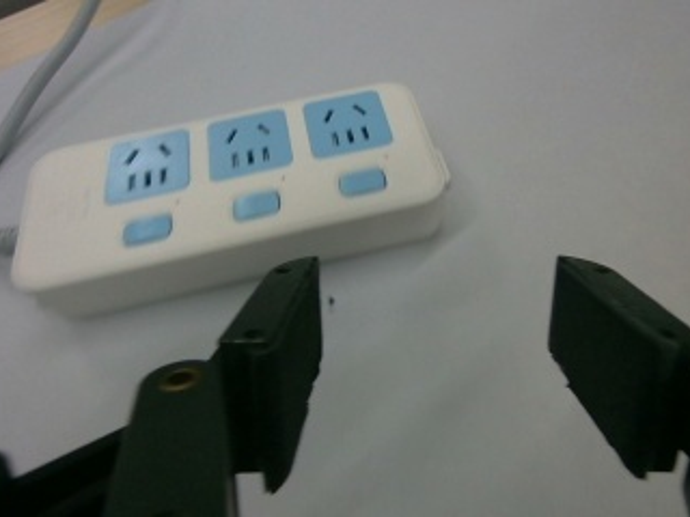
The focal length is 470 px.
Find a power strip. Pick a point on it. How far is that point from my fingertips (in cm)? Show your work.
Where the fingertips would meet: pixel (441, 285), depth ≈ 11.2 cm
Power strip: pixel (227, 194), depth ≈ 18.2 cm
Forward = object depth - fingertip depth = 18.2 - 11.2 = 7.0 cm
Right of the fingertips ≈ -7.7 cm
Down from the fingertips ≈ -3.1 cm
Distance = √(forward² + right² + down²) = √(7.0² + (-7.7)² + (-3.1)²) = 10.9 cm
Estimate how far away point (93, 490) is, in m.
0.064
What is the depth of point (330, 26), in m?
0.282
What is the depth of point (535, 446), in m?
0.160
